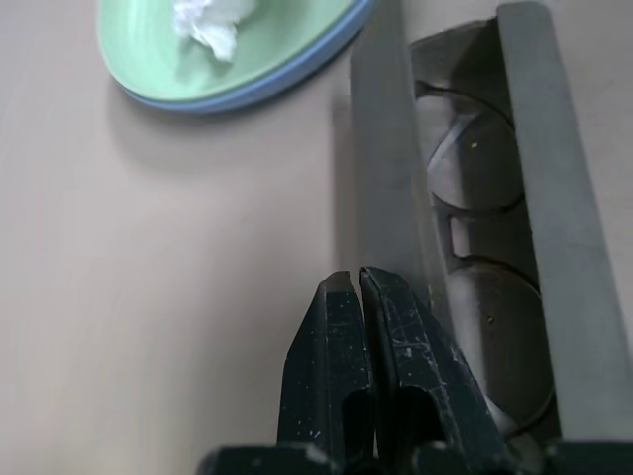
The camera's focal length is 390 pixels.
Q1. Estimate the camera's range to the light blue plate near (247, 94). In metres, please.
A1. 0.179 metres

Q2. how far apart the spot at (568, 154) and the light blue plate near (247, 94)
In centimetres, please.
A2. 13.4 centimetres

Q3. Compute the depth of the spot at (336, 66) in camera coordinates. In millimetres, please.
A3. 179 millimetres

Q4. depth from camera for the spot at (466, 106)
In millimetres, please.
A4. 129 millimetres

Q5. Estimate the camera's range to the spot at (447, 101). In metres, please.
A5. 0.132 metres

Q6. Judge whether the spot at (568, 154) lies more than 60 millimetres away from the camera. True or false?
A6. True

